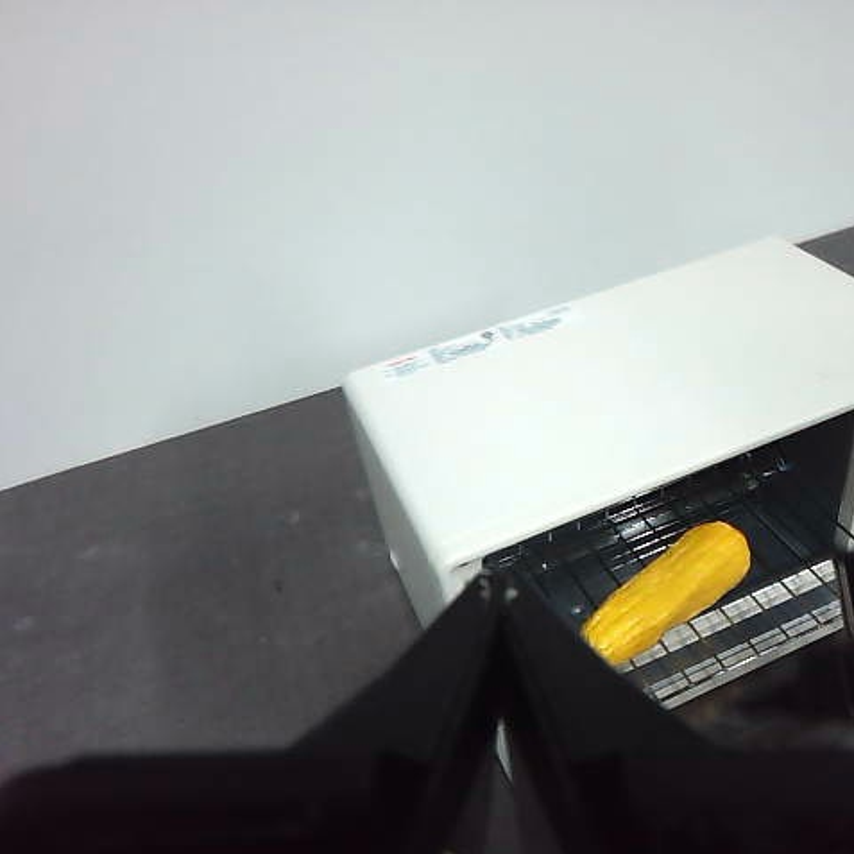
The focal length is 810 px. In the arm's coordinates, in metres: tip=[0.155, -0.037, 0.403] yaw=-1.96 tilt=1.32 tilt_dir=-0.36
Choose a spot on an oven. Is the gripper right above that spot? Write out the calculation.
Oven: at (629, 384)
Spot straight below the gripper: below the image
Offset right in the image ≈ 0.059 m
Offset up in the image ≈ 0.344 m
Image right, in the arm's axes = (cos(yaw), sin(yaw)) = (cos(-1.96), sin(-1.96)) = (-0.379, -0.925)
Image up, in the arm's axes = (-sin(yaw), cos(yaw)) = (0.925, -0.379)
Move = offset right × image right + offset up × image up = 0.059 × (-0.379, -0.925) + 0.344 × (0.925, -0.379) = (0.296, -0.185) m
Target = tip + move = (0.155, -0.037) + (0.296, -0.185) = (0.451, -0.222) m
Length of the move = √(0.296² + (-0.185)²) = 0.349 m
Lined up (within 0.02 m)? 0.349 ≥ 0.02, so no
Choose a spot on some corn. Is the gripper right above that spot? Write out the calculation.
Corn: at (668, 588)
Spot straight below the gripper: below the image
Offset right in the image ≈ 0.069 m
Offset up in the image ≈ 0.259 m
Image right, in the arm's axes = (cos(yaw), sin(yaw)) = (cos(-1.96), sin(-1.96)) = (-0.379, -0.925)
Image up, in the arm's axes = (-sin(yaw), cos(yaw)) = (0.925, -0.379)
Move = offset right × image right + offset up × image up = 0.069 × (-0.379, -0.925) + 0.259 × (0.925, -0.379) = (0.213, -0.162) m
Target = tip + move = (0.155, -0.037) + (0.213, -0.162) = (0.368, -0.199) m
Length of the move = √(0.213² + (-0.162)²) = 0.268 m
Lined up (within 0.02 m)? 0.268 ≥ 0.02, so no
